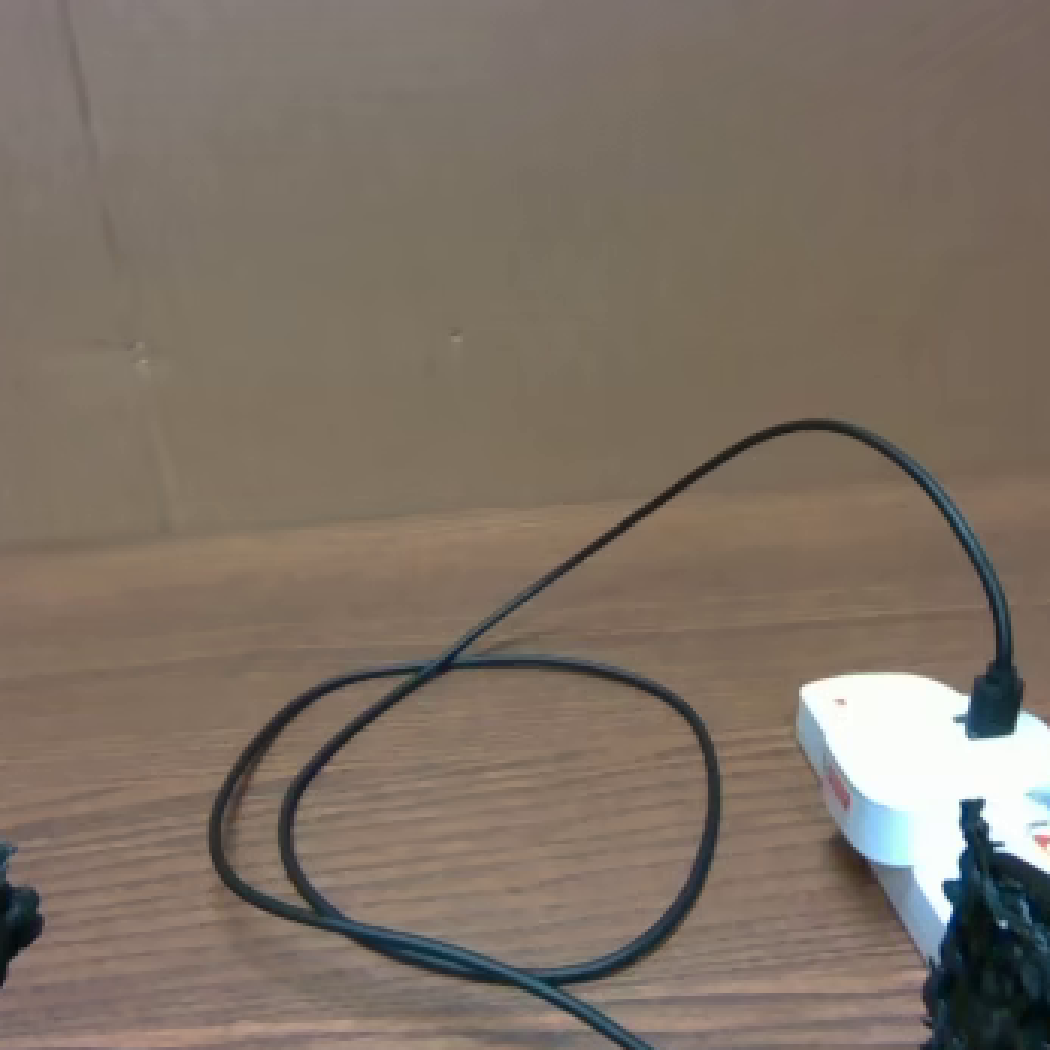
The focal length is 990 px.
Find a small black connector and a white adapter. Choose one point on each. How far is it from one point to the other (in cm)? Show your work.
Small black connector: pixel (997, 685), depth ~ 29.9 cm
White adapter: pixel (897, 757), depth ~ 30.8 cm
Difference in the image plane ~ 3.6 cm
Depth difference = 30.8 - 29.9 = 0.9 cm
Distance = sqrt(difference in the image plane**2 + depth difference**2) = sqrt(3.6**2 + 0.9**2) = 3.7 cm
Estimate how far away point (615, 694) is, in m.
0.444
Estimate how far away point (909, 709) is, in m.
0.330
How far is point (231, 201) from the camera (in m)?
0.563
